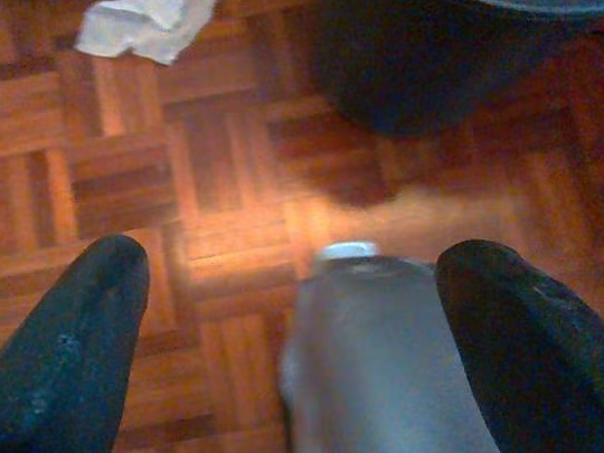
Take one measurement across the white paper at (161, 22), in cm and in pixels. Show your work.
True size ≈ 19.6 cm
Edge pixels: (83, 52), (215, 2)
Apparent size = sqrt((215 - 83)^2 + (52 - 2)^2) = 141 px
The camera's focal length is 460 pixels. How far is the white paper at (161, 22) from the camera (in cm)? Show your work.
Distance from the camera = focal length * true size / apparent size = 460 * 19.6 / 141 = 63.9 cm
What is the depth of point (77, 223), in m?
0.616
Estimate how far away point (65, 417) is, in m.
0.060
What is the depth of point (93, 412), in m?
0.066
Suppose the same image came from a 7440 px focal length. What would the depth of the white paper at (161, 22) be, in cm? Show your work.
Distance from the camera = focal length * true size / apparent size = 7440 * 19.6 / 141 = 1034.2 cm
